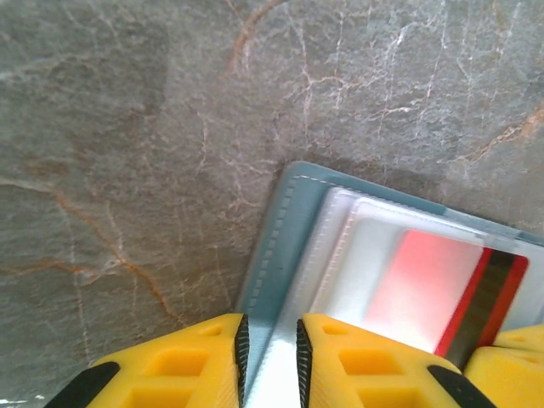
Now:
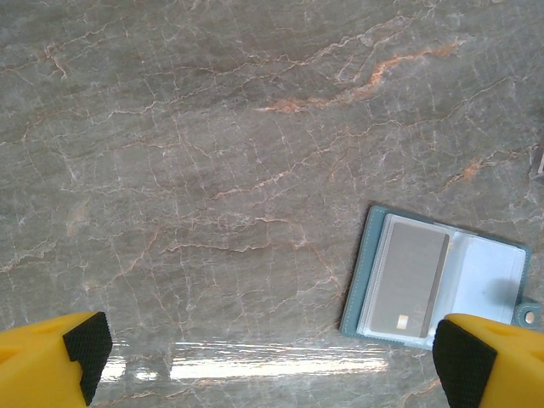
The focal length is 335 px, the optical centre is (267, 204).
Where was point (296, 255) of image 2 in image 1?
[85, 302]
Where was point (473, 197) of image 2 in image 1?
[515, 178]
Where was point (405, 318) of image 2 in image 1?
out of view
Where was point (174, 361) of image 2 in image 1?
out of view
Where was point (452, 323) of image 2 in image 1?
on the gripper
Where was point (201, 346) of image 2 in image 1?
out of view
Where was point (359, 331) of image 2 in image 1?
out of view
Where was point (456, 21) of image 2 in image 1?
out of view
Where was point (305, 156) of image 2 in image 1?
out of view
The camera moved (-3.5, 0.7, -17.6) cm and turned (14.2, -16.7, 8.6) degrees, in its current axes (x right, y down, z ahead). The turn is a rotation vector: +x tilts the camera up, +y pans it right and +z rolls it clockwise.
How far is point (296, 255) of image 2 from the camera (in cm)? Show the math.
Same point in image 1: (85, 302)
Lens distortion: small
Without the rotation = (85, 302) rotated by (-14.2, 16.7, -8.6) degrees = (206, 405)
Shift in y = 405 − 255 = 150 px
Pixels from centre = 405 − 204 = 201 px
Depth = (focal length × move down − pixels from centre × move ahead) / shift = (335 × 0.7 − 201 × (-17.6)) / 150 = (234.5 − (-3537.6)) / 150 = 3772.1 / 150 = 25.1 cm
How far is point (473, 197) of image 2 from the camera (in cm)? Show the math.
Same point in image 1: (515, 178)
Lens distortion: small
Without the rotation = (515, 178) rotated by (-14.2, 16.7, -8.6) degrees = (710, 209)
Shift in x = 710 − 473 = 237 px
Pixels from centre = 710 − 267 = 443 px
Depth = (focal length × move right − pixels from centre × move ahead) / shift = (335 × (-3.5) − 443 × (-17.6)) / 237 = (-1172.5 − (-7796.8)) / 237 = 6624.3 / 237 = 28.0 cm
